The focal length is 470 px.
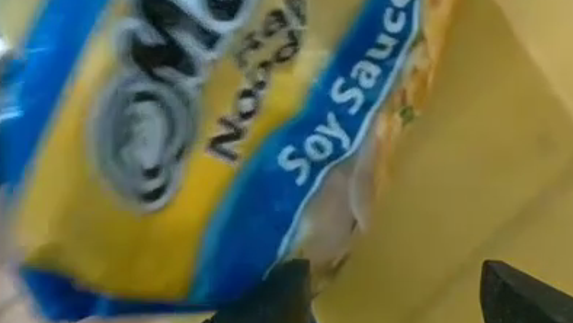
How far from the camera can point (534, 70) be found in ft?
0.478

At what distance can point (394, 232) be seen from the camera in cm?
15.5

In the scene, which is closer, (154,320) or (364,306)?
(364,306)

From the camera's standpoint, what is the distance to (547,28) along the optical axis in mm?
146

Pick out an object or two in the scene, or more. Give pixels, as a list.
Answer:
- blue-and-yellow noodle packet [213, 106]

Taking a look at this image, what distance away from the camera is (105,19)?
69 mm

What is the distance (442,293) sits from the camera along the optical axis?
0.489 ft

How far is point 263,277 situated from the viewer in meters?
0.089

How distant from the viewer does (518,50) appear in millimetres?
147

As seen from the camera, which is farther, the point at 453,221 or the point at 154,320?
the point at 154,320

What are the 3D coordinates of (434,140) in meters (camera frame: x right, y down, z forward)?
(0.049, -0.007, 0.153)

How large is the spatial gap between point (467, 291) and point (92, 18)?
0.132 m

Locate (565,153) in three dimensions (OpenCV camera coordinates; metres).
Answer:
(0.090, -0.003, 0.142)

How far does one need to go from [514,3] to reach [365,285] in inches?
4.17

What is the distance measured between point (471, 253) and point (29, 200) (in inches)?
4.97

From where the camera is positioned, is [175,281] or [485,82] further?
[485,82]

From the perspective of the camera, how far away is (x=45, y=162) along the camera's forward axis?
68 mm

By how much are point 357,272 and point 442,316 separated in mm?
32
